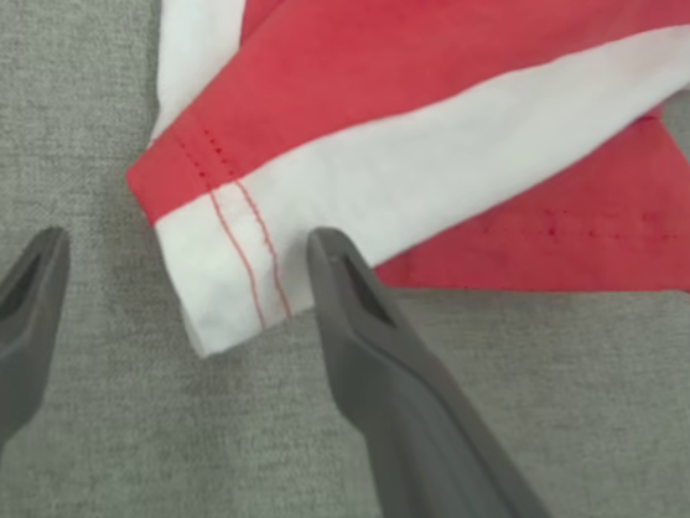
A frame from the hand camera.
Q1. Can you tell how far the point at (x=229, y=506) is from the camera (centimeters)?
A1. 11.6

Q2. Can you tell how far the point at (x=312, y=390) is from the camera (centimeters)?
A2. 12.8

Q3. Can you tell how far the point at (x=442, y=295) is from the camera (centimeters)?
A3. 15.0

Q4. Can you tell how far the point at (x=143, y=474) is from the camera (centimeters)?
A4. 10.8

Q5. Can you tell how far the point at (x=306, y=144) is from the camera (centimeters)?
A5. 11.3

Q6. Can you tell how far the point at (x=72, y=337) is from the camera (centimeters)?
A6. 10.5

